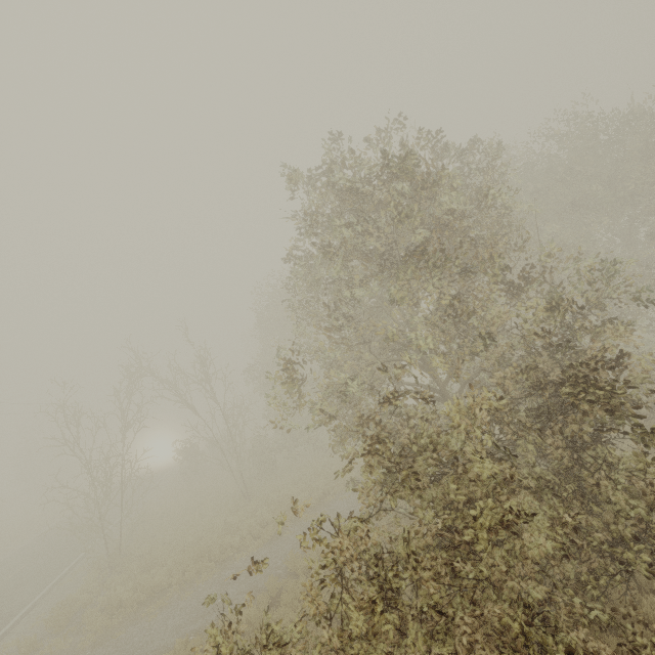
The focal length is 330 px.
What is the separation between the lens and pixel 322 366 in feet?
40.0

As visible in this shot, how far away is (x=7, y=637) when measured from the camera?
12.5m

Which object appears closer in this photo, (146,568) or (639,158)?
(146,568)

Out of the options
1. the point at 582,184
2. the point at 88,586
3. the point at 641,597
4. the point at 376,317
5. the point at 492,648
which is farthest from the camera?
the point at 582,184

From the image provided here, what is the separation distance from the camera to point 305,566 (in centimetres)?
1142

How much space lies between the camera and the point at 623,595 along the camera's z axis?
552cm

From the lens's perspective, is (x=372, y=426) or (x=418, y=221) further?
(x=372, y=426)

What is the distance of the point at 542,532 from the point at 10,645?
18.3 m

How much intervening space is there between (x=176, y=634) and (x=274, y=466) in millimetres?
13172

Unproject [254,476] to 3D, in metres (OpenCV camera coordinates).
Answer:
(-4.94, 10.05, 22.11)

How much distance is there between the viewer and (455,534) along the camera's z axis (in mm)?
4785

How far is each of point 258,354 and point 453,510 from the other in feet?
73.5

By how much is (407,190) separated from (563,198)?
15041 millimetres

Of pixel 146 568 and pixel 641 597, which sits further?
pixel 146 568

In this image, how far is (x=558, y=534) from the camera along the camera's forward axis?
5.32m

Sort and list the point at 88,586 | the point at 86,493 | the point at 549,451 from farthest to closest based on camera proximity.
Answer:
1. the point at 86,493
2. the point at 88,586
3. the point at 549,451

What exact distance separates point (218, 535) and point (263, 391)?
37.8 feet

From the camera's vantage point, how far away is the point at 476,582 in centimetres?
501

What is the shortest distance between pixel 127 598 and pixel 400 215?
1674 cm

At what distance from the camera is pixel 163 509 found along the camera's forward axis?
2184cm

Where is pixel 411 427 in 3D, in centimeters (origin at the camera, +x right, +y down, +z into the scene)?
(184, 217, 713)

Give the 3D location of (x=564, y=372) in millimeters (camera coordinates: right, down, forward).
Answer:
(4273, 803, 5906)

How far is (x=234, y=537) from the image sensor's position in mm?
14719
